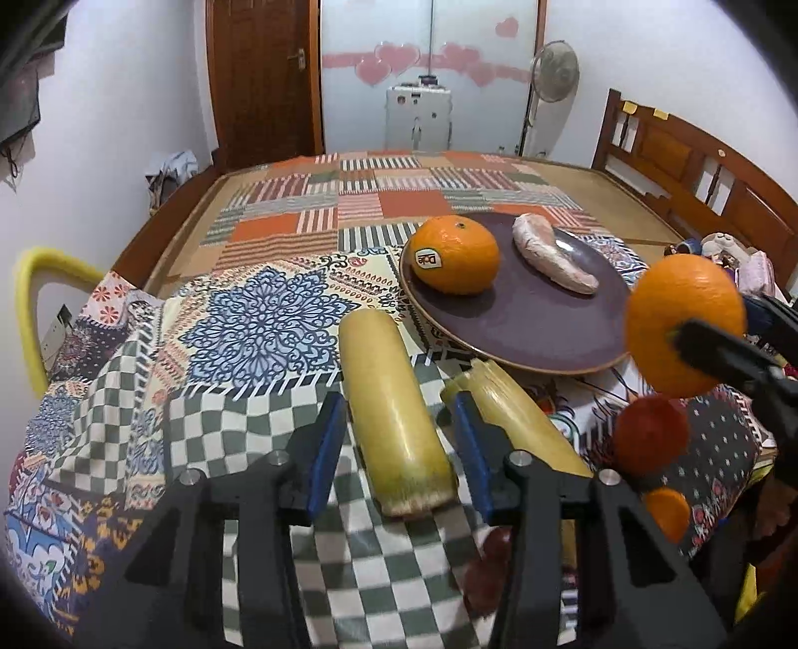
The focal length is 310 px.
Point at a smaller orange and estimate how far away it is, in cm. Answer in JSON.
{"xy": [457, 254], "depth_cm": 18.4}
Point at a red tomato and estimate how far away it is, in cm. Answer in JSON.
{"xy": [648, 434], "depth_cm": 10.6}
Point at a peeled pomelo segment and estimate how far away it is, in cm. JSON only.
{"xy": [551, 260], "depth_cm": 22.1}
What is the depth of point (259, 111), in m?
1.876
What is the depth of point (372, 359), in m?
0.151
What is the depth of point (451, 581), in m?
0.097
